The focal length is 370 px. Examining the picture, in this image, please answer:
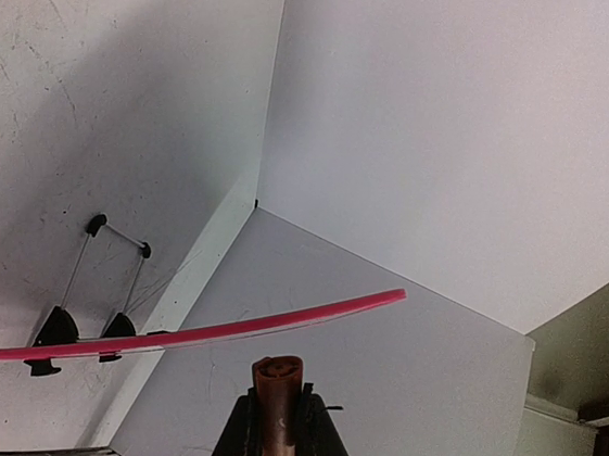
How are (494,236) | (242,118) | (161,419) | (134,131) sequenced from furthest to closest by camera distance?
(494,236), (161,419), (242,118), (134,131)

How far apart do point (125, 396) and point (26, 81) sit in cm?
64.8

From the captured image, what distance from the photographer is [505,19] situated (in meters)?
0.433

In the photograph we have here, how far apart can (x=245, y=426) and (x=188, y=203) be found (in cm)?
49.9

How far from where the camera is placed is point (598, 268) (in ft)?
2.279

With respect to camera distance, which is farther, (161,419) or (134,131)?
(161,419)

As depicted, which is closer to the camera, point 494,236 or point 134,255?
point 134,255

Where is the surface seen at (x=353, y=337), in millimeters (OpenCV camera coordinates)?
(127, 279, 915)

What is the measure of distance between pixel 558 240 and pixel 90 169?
86.5 centimetres

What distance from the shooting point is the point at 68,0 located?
0.554 ft

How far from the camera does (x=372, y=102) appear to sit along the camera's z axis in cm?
64.9

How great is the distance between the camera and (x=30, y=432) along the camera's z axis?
0.318 meters

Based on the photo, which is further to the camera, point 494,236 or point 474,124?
point 494,236

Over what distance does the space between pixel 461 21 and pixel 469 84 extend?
0.112 m

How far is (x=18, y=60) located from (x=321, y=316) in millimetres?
232

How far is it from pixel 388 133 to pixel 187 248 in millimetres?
432

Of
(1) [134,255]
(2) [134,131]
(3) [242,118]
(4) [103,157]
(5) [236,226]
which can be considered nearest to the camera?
(4) [103,157]

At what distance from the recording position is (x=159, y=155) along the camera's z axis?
390 mm

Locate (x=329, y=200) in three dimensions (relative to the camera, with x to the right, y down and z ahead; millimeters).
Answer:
(62, -68, 910)

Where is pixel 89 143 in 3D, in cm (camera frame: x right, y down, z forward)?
(-17.7, -6.9, 26.5)

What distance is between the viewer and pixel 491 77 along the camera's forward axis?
51.6 cm

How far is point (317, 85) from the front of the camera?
0.665 m

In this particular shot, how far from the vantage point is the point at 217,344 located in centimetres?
83.0
